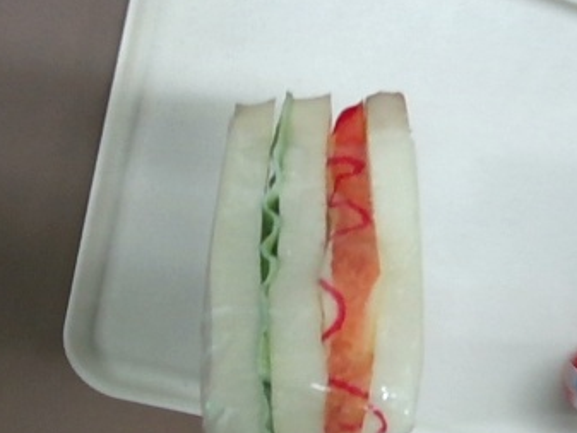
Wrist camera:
The surface at (536,237) — depth?
(1) 51 cm
(2) 35 cm
=> (2) 35 cm
How far off is the surface at (481,228) from whoever took this picture?
(1) 104 cm
(2) 181 cm
(3) 60 cm
(4) 35 cm
=> (4) 35 cm
So how far away from us is the surface at (416,346) in this picture?
(1) 8 cm
(2) 45 cm
(3) 15 cm
(4) 26 cm
=> (3) 15 cm
What's the distance from my viewpoint to the surface at (201,62)?
(1) 10 cm
(2) 18 cm
(3) 33 cm
=> (3) 33 cm
What distance separates the surface at (536,237) from the surface at (201,62)?
(1) 20 cm
(2) 11 cm
=> (1) 20 cm
